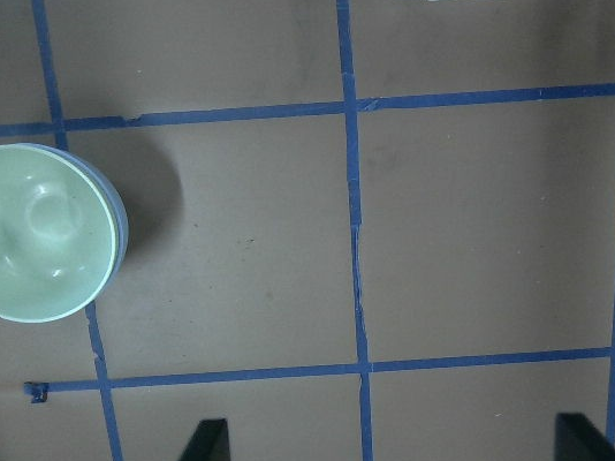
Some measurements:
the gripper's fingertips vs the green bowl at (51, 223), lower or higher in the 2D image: lower
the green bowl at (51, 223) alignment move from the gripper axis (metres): 0.267 left / 0.035 up
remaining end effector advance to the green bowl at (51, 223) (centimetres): 30.0
